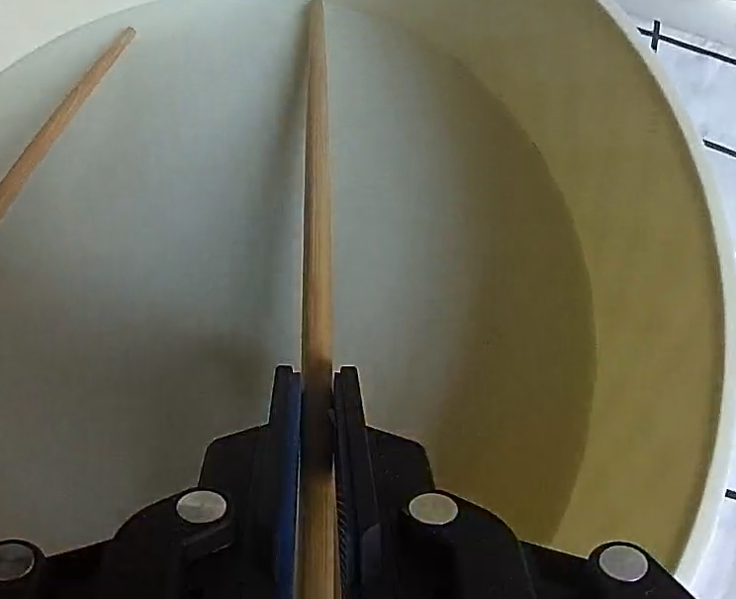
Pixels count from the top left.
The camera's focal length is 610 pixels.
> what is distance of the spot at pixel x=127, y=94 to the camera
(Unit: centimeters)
~19.2 centimeters
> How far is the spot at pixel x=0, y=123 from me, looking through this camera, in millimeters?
~194 millimeters
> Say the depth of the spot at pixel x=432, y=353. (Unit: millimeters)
~155 millimeters
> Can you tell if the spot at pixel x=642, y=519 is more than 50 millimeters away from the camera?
yes
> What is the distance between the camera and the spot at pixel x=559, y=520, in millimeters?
~137 millimeters
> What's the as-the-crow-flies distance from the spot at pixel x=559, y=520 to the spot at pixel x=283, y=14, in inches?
~7.3 inches
